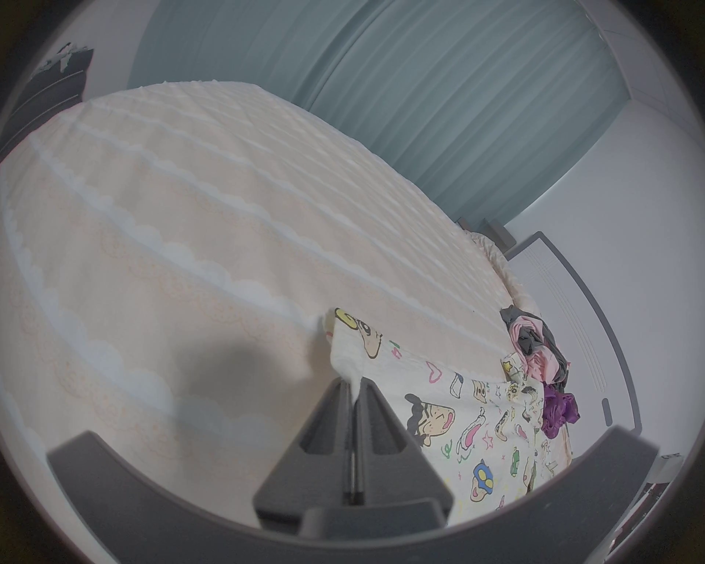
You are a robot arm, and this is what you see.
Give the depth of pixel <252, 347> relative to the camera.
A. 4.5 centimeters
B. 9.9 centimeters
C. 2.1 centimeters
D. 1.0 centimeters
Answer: B
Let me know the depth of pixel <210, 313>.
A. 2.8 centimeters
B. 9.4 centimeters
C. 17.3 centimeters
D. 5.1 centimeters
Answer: B
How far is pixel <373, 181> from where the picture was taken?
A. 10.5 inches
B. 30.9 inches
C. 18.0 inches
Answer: C
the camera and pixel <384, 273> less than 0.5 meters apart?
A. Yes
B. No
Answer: A
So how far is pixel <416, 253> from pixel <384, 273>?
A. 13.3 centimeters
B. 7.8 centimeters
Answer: A
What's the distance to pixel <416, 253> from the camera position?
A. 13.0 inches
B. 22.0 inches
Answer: A
